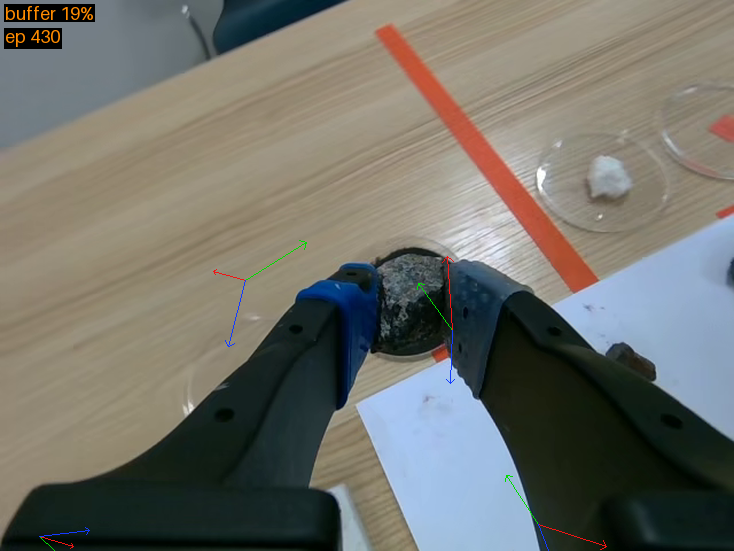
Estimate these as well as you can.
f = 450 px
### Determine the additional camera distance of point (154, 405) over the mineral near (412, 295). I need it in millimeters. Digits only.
160

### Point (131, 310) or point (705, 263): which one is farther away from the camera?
point (131, 310)

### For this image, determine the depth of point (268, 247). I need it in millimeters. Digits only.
346

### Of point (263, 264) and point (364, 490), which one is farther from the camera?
point (263, 264)

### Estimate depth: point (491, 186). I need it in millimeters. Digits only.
341

